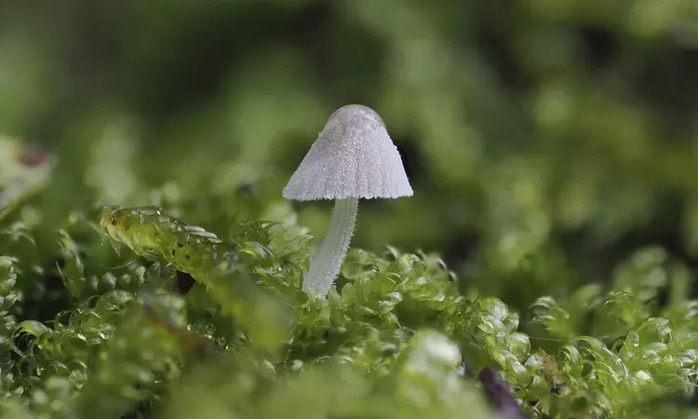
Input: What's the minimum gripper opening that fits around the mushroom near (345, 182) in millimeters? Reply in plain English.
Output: Roughly 6 millimeters.
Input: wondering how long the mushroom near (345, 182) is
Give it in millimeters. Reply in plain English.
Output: That's around 10 millimeters.
